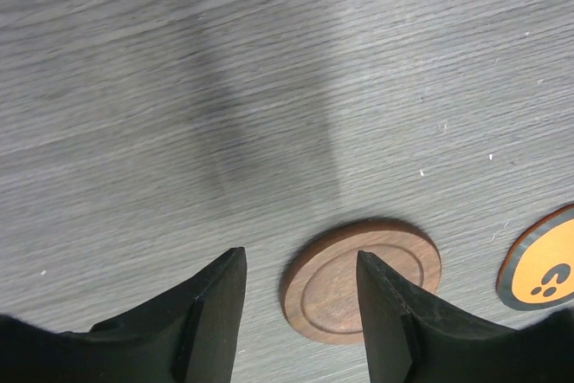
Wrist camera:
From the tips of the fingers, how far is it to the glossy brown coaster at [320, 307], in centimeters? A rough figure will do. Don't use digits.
Seven centimetres.

